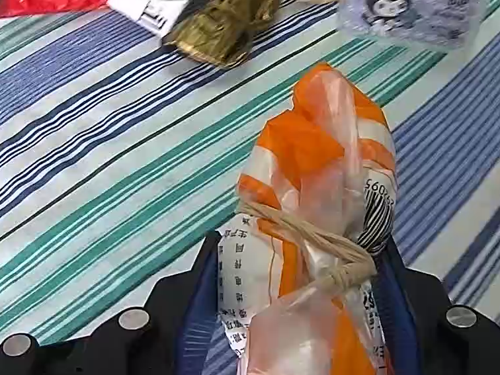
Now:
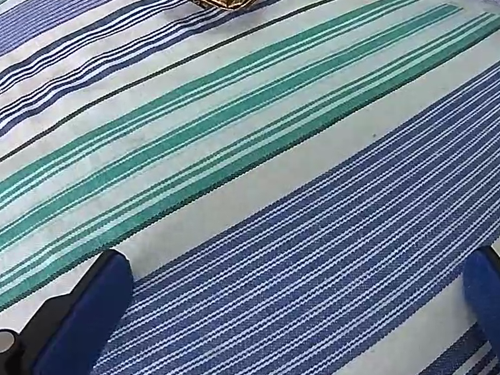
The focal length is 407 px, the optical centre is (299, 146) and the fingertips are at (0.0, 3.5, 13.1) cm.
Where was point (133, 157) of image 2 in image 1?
[170, 194]
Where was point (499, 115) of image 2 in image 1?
[439, 136]
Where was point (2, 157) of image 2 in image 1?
[50, 203]
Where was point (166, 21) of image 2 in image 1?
[170, 77]
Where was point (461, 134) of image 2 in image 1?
[409, 155]
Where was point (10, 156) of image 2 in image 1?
[58, 202]
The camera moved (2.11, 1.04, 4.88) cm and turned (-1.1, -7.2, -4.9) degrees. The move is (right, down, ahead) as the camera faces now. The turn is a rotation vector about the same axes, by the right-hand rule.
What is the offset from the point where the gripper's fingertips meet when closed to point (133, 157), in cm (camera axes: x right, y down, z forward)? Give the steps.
Same point in image 1: (170, 194)
Lens distortion: small
Without the rotation = (170, 194) rotated by (1.1, 7.2, 4.9) degrees = (221, 176)
Parallax in x = 221 - 133 = 88 px
Pixels from centre = 221 - 299 = -78 px
Depth = (focal length · move right - pixels from centre · move ahead) / parallax = (407 · 2.11 - (-78) · 4.88) / 88 = (858.77 - (-380.64)) / 88 = 1239.41 / 88 = 14.1 cm
Right of the camera ≈ -6.1 cm
Down from the camera ≈ 0.4 cm
Offset = (right, down, depth) - fingertips = (-6.1, 0.4, 14.1) - (0.0, 3.5, 13.1) = (-6.1, -3.1, 1.0) cm
Between the fingers? no
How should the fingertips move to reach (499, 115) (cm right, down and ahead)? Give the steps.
Same point in image 1: (439, 136)
Lens distortion: too large to triangulate
Depth ≈ 14.6 cm
Right of the camera ≈ 7.9 cm
Down from the camera ≈ -1.2 cm
Offset = (right, down, depth) - fingertips = (7.9, -1.2, 14.6) - (0.0, 3.5, 13.1) = (7.9, -4.7, 1.5) cm
Between the fingers? no
